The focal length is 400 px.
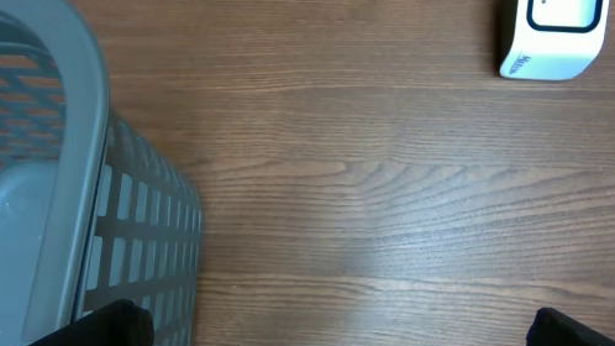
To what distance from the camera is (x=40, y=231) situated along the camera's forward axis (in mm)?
436

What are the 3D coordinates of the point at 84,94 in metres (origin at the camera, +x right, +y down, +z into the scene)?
(-0.088, -0.031, 0.166)

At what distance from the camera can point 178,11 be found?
494 millimetres

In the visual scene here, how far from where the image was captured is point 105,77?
0.560 ft

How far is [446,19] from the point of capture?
463mm

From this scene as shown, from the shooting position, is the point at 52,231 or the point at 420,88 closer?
the point at 52,231

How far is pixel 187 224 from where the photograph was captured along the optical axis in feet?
1.189

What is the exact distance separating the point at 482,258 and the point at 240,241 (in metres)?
0.255

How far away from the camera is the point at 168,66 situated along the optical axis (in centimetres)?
48.0

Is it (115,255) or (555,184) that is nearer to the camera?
(115,255)

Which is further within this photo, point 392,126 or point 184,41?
point 184,41

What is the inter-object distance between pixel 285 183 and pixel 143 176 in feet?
0.664

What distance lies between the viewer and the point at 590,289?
0.389 meters

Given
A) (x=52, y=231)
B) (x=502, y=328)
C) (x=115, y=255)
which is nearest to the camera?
(x=52, y=231)

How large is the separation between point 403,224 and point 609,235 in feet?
0.719

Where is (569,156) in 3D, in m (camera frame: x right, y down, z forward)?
(0.288, -0.019, 0.418)

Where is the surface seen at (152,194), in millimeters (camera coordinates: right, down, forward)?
(-100, 14, 268)

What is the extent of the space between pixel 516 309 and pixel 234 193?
12.61 inches

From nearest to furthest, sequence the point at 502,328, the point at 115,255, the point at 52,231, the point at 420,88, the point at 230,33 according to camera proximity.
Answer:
1. the point at 52,231
2. the point at 115,255
3. the point at 502,328
4. the point at 420,88
5. the point at 230,33

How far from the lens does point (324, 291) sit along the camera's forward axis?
1.355 feet

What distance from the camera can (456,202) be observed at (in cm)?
41.9

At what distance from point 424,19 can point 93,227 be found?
16.61 inches

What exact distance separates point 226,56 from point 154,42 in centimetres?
8.8
